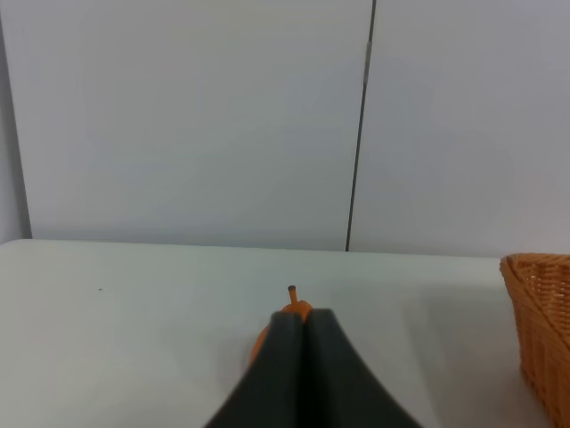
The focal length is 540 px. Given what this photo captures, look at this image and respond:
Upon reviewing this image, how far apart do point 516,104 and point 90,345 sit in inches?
20.65

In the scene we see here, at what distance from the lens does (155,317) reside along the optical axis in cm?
53.4

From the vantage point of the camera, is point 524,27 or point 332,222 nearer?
point 524,27

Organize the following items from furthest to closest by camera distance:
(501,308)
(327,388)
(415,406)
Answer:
(501,308)
(415,406)
(327,388)

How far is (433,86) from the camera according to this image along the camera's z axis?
0.622 m

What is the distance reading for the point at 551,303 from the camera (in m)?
0.496

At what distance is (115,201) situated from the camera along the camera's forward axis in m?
0.688

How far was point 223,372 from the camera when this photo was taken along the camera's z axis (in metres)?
0.463

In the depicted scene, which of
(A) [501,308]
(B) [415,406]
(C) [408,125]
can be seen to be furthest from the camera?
(C) [408,125]

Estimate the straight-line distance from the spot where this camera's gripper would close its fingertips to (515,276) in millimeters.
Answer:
375

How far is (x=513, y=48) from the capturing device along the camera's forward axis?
604 mm

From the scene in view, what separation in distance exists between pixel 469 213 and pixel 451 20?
0.238 meters

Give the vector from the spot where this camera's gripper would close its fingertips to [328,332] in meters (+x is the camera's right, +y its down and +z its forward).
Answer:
(0.004, -0.007, -0.015)

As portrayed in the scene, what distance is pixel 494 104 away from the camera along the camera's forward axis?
0.632 meters

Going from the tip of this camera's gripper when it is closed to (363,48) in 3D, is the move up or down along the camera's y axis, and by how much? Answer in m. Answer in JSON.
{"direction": "up", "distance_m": 0.217}

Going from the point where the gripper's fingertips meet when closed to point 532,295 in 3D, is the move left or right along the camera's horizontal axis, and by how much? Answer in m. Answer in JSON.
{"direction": "right", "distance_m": 0.188}

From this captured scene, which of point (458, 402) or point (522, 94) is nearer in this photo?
point (458, 402)

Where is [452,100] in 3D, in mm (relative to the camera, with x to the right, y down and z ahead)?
(189, -135, 630)

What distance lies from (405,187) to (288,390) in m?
0.612

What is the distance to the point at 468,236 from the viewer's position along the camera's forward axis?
70.9 cm

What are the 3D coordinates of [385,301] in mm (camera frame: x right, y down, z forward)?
(103, 91, 581)

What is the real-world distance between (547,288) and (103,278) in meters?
0.452

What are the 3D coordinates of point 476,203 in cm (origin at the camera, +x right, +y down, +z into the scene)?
(23.8, -1.6, 68.8)

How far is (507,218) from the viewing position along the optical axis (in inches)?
27.43

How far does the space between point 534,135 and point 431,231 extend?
0.167 metres

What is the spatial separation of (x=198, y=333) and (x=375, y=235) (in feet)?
0.958
